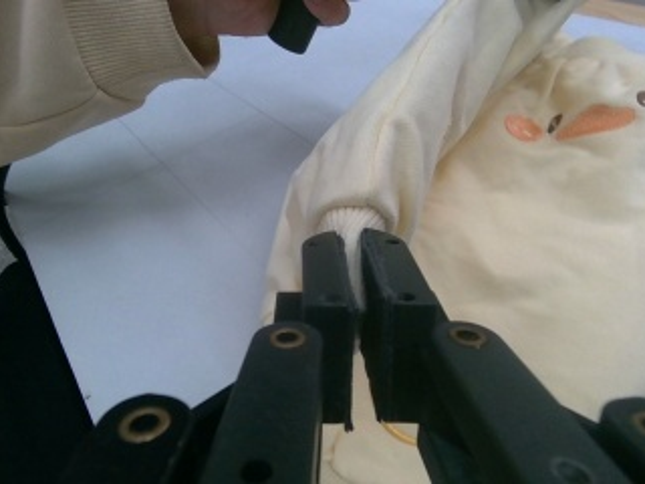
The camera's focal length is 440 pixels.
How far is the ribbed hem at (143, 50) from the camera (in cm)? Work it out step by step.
Real size: about 7.5 cm
Edges: (79, 50), (218, 50)
Size in the image = 218 - 79 = 139 px
Distance = focal length * real size / size in the image = 440 * 7.5 / 139 = 23.7 cm
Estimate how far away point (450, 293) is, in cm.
20.5
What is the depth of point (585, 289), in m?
0.201
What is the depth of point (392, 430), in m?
0.166
